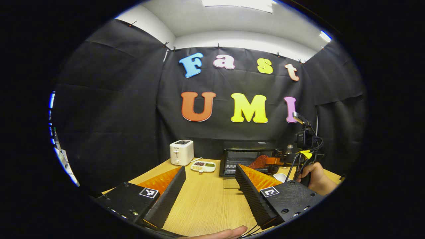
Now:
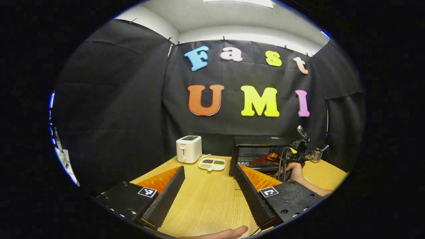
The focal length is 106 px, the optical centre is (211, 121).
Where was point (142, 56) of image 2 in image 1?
[139, 61]
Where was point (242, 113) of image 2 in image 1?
[232, 119]
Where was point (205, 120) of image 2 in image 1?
[196, 126]
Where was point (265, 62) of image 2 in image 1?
[256, 70]
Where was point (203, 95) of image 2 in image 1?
[195, 101]
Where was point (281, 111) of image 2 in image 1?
[270, 117]
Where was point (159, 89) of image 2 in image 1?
[154, 94]
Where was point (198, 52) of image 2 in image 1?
[193, 59]
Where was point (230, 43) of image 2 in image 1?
[224, 50]
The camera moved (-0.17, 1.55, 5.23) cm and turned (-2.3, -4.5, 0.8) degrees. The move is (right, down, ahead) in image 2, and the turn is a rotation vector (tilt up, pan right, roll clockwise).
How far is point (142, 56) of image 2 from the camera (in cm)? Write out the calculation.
In image 1: (139, 61)
Lens distortion: too large to triangulate
Estimated depth ≈ 53.7 cm
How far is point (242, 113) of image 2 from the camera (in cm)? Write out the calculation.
In image 1: (232, 119)
Lens distortion: small
Without the rotation = (232, 119) rotated by (2.3, 4.5, -0.8) degrees = (241, 114)
Parallax in x = 241 - 242 = -1 px, too small to triangulate
Estimated depth ≈ 81.3 cm
